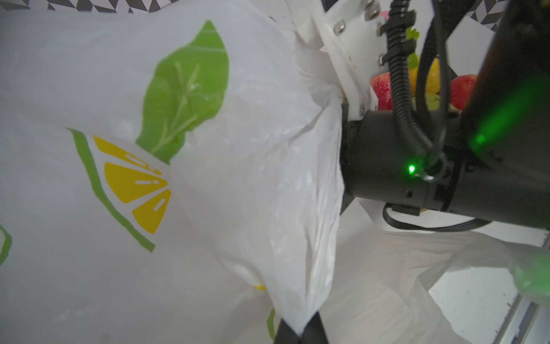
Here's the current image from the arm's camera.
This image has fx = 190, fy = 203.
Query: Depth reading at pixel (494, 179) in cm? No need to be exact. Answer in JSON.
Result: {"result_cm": 8}
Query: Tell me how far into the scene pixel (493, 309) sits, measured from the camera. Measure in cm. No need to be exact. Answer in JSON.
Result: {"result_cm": 21}
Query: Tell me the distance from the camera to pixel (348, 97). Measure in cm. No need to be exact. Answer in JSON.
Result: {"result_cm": 10}
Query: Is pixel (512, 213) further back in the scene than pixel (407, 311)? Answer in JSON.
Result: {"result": false}
